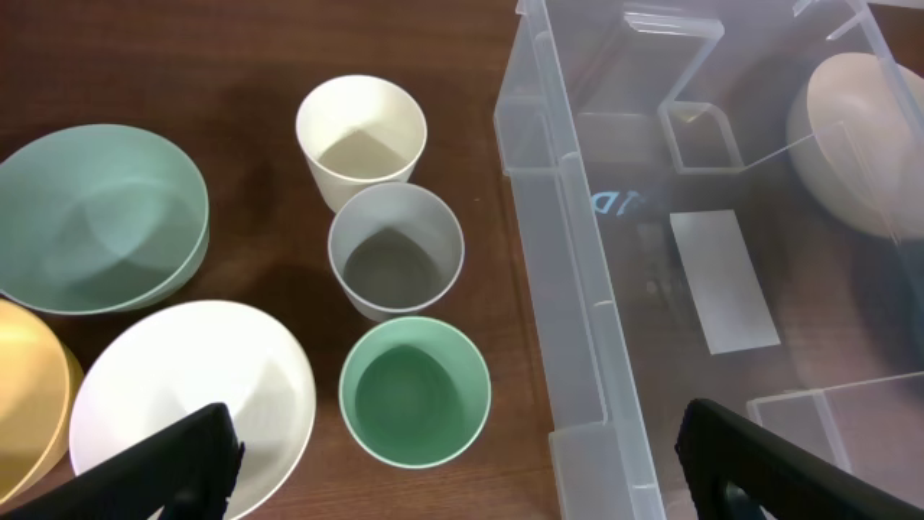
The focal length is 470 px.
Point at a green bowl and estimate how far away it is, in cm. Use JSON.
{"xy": [94, 217], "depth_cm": 31.0}
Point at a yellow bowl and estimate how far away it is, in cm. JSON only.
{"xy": [22, 412], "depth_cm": 26.6}
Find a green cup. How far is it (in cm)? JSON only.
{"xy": [415, 390], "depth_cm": 31.7}
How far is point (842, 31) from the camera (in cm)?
35.6
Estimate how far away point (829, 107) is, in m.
0.370
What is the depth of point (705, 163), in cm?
44.6
